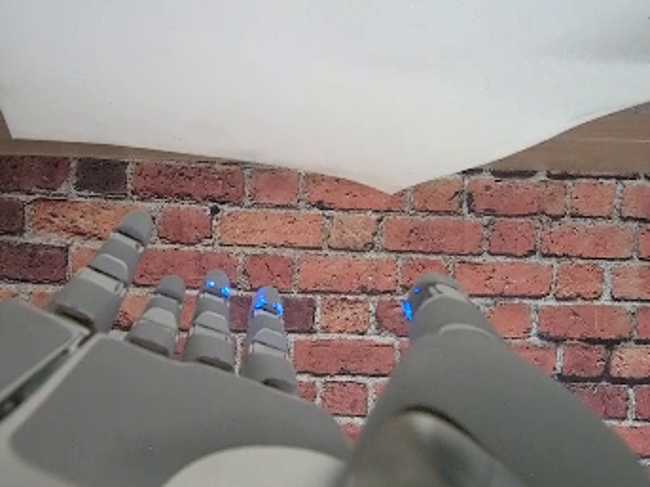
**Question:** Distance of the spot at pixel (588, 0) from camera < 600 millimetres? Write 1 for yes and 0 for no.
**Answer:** 1

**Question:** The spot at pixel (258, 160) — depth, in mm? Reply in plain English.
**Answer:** From where the picture was taken, the spot at pixel (258, 160) is about 618 millimetres away.

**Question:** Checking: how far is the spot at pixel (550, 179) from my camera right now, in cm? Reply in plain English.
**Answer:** The z-distance from the camera to the spot at pixel (550, 179) is 85.6 centimetres.

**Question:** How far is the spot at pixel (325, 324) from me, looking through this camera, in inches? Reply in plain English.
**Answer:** The spot at pixel (325, 324) lies at roughly 29.2 inches from the camera.

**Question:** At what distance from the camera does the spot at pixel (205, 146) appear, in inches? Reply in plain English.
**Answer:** The spot at pixel (205, 146) appears at a camera distance of 21.7 inches.

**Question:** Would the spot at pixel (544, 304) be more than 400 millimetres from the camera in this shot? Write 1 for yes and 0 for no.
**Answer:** 1

